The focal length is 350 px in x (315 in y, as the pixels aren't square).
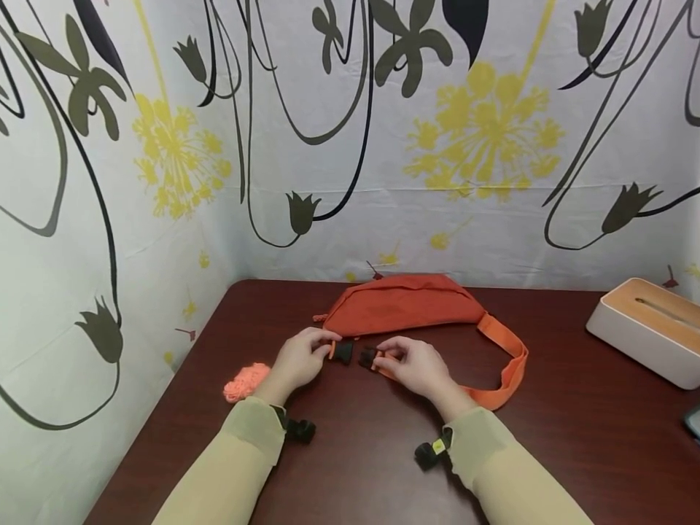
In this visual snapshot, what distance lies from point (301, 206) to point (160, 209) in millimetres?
248

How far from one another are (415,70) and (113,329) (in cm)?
60.5

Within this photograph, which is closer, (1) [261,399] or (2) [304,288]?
(1) [261,399]

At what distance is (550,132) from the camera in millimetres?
547

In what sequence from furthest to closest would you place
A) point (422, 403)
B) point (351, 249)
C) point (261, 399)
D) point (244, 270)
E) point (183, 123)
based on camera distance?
point (244, 270), point (351, 249), point (183, 123), point (422, 403), point (261, 399)

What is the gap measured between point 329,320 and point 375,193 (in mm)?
287

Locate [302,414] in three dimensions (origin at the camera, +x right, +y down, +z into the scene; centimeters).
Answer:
(-7.7, 27.5, 56.6)

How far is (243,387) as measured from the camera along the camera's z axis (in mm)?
581

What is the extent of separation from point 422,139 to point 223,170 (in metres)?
0.40

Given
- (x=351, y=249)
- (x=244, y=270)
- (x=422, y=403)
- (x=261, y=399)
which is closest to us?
(x=261, y=399)

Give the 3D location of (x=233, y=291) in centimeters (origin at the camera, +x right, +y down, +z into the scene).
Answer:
(-27.3, 7.5, 81.6)

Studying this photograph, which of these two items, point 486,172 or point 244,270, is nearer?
point 486,172

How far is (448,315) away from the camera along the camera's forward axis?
0.69m

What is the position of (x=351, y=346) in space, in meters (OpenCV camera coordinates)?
(0.003, 0.175, 0.652)

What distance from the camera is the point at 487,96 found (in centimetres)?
52.5

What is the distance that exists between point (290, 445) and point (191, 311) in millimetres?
337

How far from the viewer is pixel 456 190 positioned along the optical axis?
0.63 metres

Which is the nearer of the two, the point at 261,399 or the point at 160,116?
the point at 261,399

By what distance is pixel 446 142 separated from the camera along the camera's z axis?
22.76 inches

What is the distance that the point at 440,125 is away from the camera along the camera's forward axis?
563 millimetres

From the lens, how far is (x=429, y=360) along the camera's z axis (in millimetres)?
558

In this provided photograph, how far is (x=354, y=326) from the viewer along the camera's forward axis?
67.4cm

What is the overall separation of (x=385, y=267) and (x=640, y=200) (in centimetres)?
48.3
